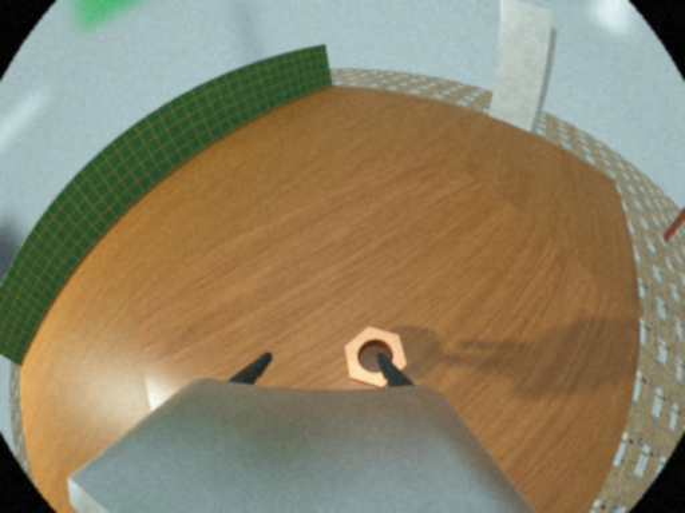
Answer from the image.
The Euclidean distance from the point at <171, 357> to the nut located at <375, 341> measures 20.1 cm.
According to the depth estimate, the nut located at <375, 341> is 16.5 cm from the camera.
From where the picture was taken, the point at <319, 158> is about 35.5 cm away.
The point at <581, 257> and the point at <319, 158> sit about 40.1 cm from each other.
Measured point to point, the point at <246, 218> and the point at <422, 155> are 26.8 cm apart.
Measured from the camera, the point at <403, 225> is 24.6 cm away.
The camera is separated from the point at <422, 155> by 32.6 cm.
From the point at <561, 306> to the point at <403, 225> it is 19.2 cm.
